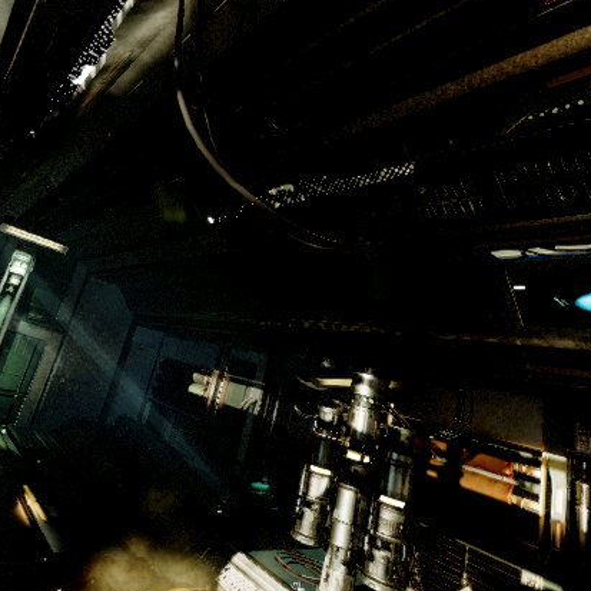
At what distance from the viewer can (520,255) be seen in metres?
5.43

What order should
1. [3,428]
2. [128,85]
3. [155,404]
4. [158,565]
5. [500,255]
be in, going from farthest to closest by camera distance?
[155,404], [3,428], [158,565], [500,255], [128,85]

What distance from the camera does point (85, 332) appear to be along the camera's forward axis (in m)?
12.2

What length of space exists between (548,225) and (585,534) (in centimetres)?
350

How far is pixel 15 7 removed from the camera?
2.30 m

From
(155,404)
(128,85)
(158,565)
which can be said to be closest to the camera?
(128,85)

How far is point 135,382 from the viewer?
13196 mm

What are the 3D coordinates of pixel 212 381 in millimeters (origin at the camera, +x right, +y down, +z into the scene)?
(-2020, 1942, 11042)

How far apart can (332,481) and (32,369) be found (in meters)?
8.90

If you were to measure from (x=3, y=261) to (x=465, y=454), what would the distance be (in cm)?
1082

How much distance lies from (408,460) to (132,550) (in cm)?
379

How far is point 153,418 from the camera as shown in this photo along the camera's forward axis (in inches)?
507

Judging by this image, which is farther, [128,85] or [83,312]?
[83,312]

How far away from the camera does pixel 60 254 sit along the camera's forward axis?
11.3 metres

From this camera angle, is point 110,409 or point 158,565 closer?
point 158,565

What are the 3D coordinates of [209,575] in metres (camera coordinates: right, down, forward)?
(-1.08, 3.31, 5.99)

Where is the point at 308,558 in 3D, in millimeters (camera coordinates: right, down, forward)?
(111, 3411, 6685)

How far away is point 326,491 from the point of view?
19.8 ft

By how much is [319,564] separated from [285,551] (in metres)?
0.47

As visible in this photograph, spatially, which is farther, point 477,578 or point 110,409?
point 110,409

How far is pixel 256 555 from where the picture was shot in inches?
244

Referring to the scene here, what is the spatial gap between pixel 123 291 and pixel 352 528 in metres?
9.40

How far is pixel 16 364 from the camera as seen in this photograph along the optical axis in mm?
11172
